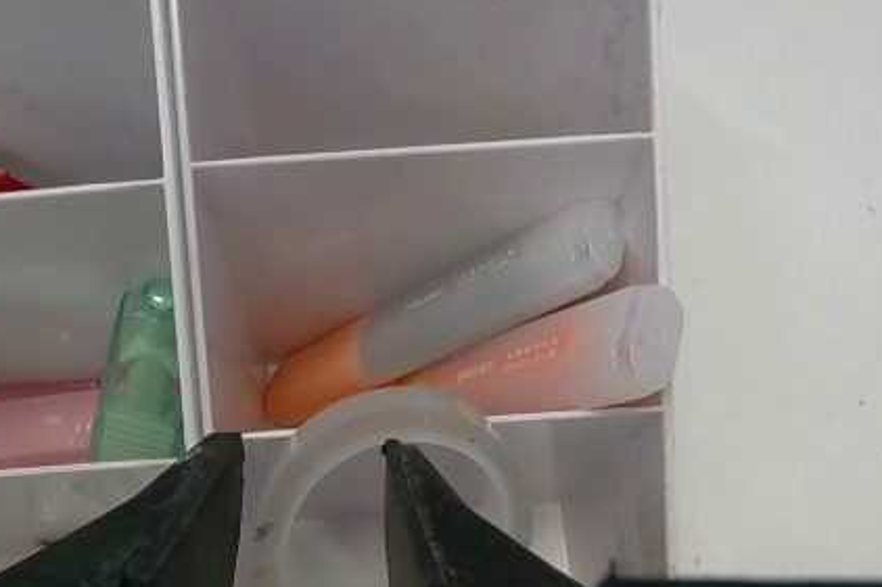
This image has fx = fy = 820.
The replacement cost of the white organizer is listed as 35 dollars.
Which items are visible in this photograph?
The photograph shows a white divided organizer holding two marker-like objects, a translucent ring, a green translucent object and a pink object, with dark gripper fingers in the foreground.
remaining fingertip advance to the containers near x=176, y=174 in centimeters? Answer in JSON.
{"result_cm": 4.6}
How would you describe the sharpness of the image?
The image is somewhat soft, with fine details such as the small printed lettering appearing blurred.
For alignment with the point near x=143, y=385, what lateral step should the arm take in centimeters? Answer in JSON. Use signs: + is right.
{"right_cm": -4.3}
how far from the pink marker near x=30, y=427 are the gripper tips right now
Measure in centimeters. Answer in JSON.
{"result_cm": 13.2}
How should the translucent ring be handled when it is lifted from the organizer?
It should be gripped gently by its rim and raised straight up so that it does not catch on the dividers or disturb the neighbouring items.
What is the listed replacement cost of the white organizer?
The listed replacement cost of the white organizer is 35 dollars.
